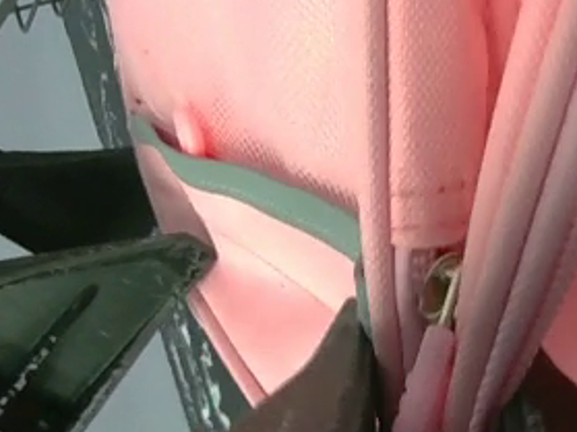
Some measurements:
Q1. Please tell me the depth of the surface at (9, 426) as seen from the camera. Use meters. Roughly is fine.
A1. 0.26 metres.

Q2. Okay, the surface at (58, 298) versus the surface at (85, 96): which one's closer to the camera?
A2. The surface at (58, 298).

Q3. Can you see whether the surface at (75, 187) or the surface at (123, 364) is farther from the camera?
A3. The surface at (75, 187).

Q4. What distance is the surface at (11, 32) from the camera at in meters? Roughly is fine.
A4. 0.85 metres.

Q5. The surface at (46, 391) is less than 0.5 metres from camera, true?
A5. Yes.

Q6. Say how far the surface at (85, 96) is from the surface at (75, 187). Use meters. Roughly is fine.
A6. 0.55 metres.

